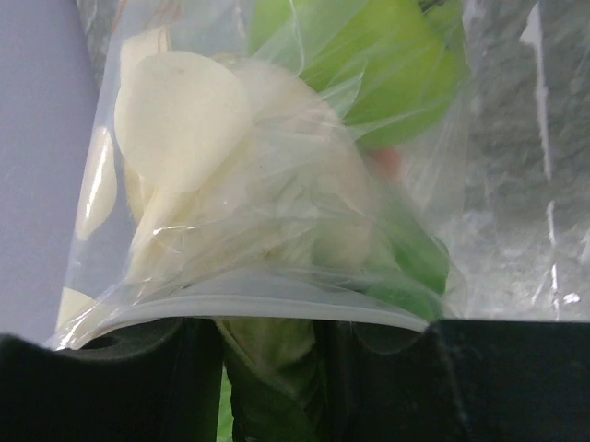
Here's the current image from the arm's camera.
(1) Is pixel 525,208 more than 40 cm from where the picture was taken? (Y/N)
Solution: N.
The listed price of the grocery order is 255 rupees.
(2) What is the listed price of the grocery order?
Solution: The listed price of the grocery order is 255 rupees.
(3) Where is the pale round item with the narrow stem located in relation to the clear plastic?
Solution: The pale round item is inside the clear plastic bag.
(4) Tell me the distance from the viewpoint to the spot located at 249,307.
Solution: Around 9 cm.
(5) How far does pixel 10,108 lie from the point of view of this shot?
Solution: Around 47 cm.
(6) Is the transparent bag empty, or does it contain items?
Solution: It contains items.
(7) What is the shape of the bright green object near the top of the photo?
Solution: The bright green object has a rounded shape.
